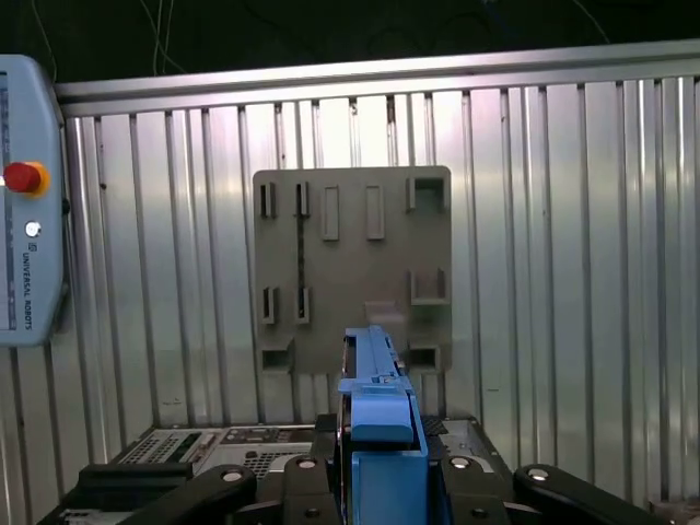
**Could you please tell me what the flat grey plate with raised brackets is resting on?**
A ribbed metal surface

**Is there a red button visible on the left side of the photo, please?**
Yes, there is.

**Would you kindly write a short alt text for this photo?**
A robot's wrist camera view of a grey fixture plate on a ribbed metal table, with a blue gripper part in front.

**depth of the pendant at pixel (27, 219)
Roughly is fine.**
434 mm.

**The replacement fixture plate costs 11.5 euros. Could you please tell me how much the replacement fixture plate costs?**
11.5 euros

